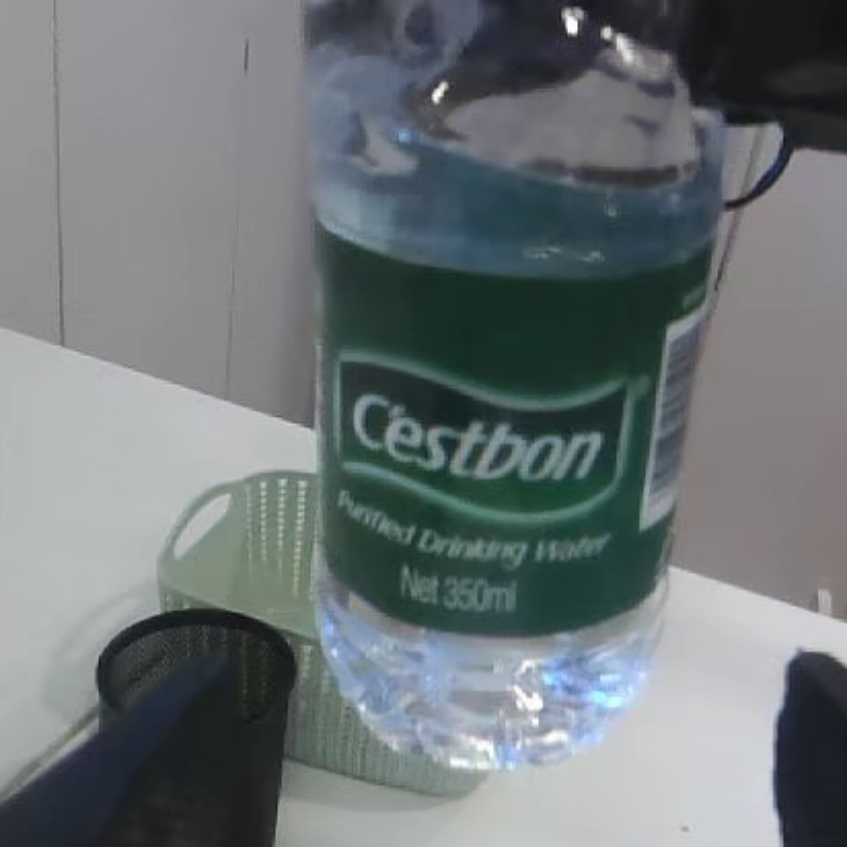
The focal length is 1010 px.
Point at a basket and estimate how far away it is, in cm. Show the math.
Location: (249, 564)
Endpoints: (209, 492), (375, 781)
Size in pixels = √((375 − 209)² + (781 − 492)²) = 333 px
Real size ≈ 19.1 cm
Distance from the camera = focal length × real size / size in pixels = 1010 × 19.1 / 333 = 57.9 cm
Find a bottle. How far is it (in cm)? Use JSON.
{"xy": [519, 163], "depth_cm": 15.1}
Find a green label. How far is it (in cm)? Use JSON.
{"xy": [504, 412], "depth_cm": 16.2}
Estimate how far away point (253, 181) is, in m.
1.619
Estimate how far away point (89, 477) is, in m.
0.748
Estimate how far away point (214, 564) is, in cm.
58.7
